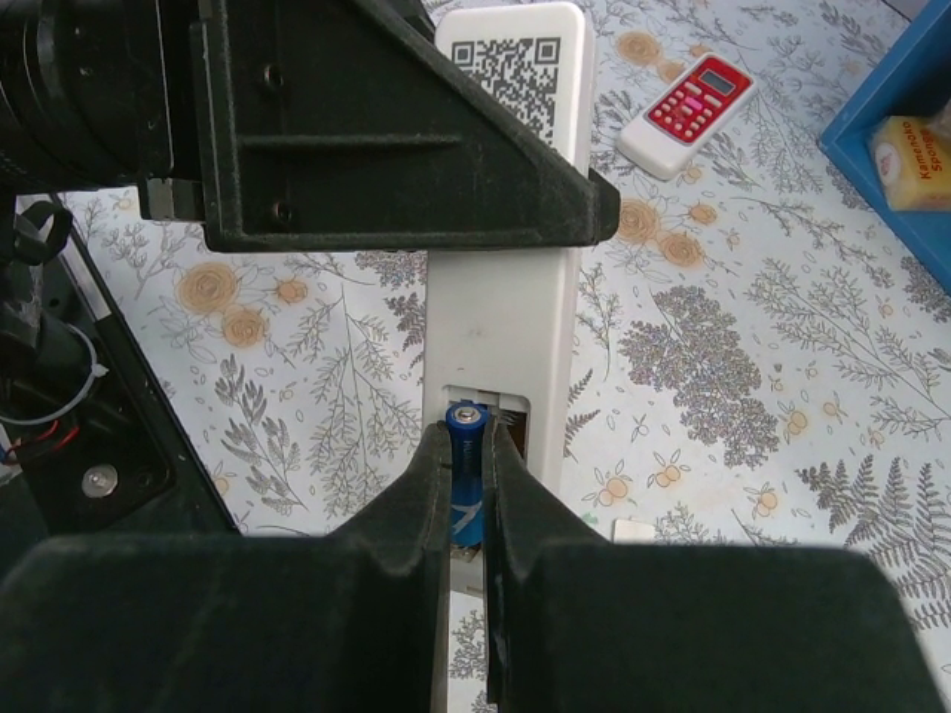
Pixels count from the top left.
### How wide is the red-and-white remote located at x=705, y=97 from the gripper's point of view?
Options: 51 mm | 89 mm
51 mm

